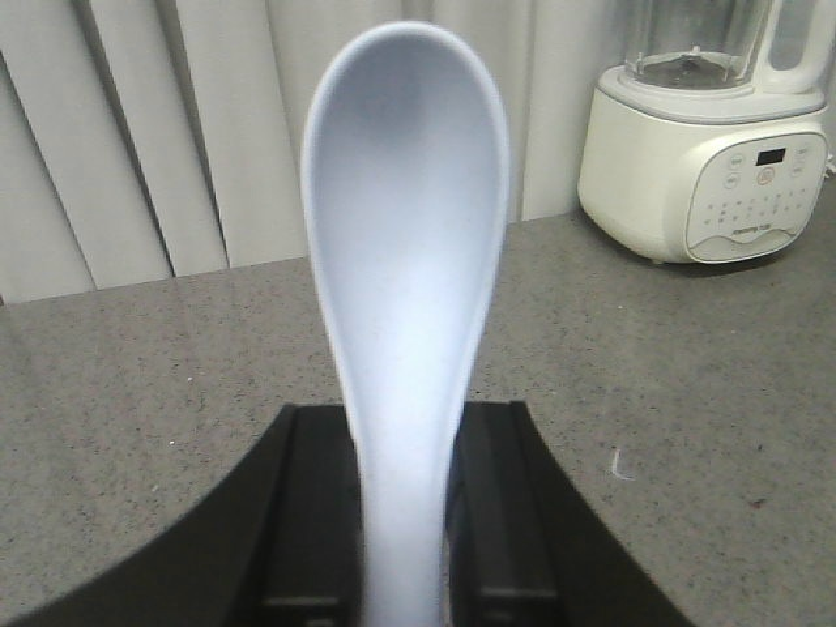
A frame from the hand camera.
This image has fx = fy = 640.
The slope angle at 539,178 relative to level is 90°.
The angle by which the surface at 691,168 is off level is 76°.
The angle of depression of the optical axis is 36°.
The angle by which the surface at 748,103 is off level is 14°.
